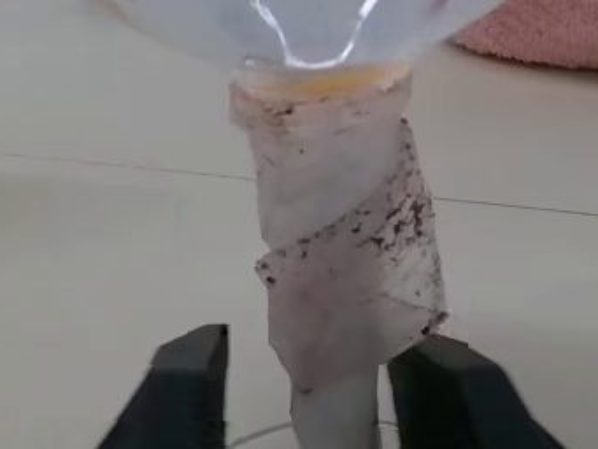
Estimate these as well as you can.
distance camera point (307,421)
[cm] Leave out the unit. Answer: 8.5
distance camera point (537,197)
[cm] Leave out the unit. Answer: 22.8
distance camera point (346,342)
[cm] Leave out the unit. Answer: 7.8
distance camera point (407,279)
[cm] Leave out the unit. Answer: 7.7
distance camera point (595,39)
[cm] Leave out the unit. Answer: 28.0
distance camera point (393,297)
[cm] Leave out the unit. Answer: 7.6
